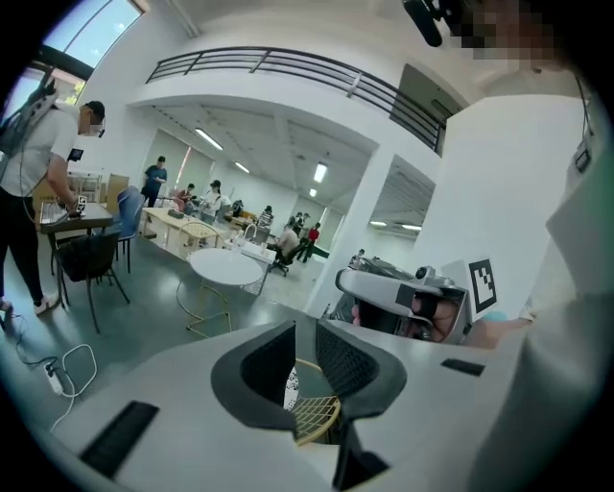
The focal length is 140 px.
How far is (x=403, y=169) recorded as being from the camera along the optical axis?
1.838 m

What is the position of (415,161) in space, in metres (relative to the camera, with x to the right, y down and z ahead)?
(1.558, -1.207, 1.593)

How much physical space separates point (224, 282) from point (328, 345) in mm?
684

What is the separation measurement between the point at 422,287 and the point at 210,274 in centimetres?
77.4

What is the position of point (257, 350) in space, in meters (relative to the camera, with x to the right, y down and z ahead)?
(-0.024, 0.052, 0.062)

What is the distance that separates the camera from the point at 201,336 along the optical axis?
878mm

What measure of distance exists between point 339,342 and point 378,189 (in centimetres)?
191.6

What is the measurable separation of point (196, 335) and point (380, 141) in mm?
2915

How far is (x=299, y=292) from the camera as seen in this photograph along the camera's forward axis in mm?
2538

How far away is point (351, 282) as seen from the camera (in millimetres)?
129

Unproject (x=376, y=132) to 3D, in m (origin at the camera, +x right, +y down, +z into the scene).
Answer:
(0.958, -1.564, 1.555)

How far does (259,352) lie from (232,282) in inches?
27.66

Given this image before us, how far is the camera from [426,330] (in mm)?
112

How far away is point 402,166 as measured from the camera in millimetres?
1787

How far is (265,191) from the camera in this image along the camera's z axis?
436.9 cm

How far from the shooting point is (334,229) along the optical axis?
15.668ft

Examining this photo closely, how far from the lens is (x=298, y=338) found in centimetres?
135.3
